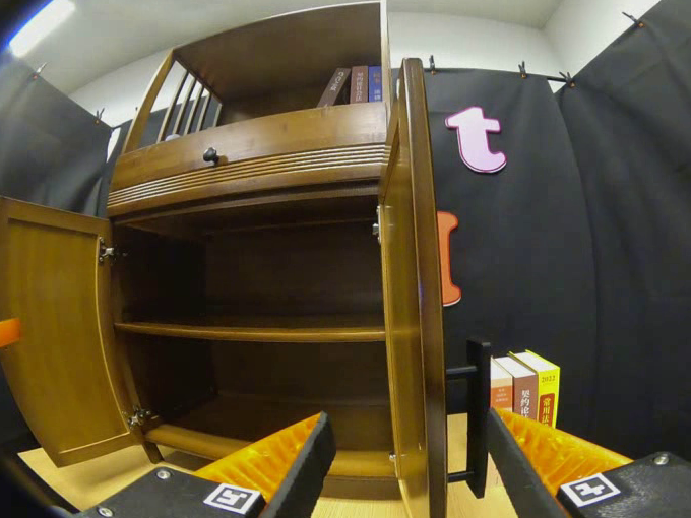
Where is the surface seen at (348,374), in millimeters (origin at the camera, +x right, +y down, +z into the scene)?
(-2, 346, 817)

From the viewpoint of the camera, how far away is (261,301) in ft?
2.83

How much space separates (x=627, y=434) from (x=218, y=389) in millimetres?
1350

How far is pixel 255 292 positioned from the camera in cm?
86.9

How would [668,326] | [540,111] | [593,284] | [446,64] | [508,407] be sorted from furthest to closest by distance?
[446,64]
[540,111]
[593,284]
[668,326]
[508,407]

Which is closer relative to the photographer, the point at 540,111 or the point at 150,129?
the point at 540,111

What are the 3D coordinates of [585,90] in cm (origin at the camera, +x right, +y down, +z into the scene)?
(90.4, -78.0, 85.8)

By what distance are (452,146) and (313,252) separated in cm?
68.6

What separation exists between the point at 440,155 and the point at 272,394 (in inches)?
41.41

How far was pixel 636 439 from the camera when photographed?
1.830 ft

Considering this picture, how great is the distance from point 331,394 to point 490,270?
0.67 metres

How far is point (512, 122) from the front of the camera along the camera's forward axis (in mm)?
1043

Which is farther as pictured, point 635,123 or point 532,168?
point 532,168

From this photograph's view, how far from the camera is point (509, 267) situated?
986mm

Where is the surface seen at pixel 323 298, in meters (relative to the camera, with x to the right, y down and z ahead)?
(-0.057, 0.113, 0.826)

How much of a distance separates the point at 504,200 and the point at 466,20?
73.47 inches

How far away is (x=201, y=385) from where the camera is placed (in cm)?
84.6

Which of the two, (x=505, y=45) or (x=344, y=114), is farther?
(x=505, y=45)

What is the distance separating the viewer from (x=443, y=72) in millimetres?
1139

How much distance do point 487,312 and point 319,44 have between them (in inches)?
42.94

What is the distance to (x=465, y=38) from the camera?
160.7cm

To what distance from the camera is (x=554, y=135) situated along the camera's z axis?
0.99 metres

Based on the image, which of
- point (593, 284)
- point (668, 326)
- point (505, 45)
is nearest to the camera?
point (668, 326)
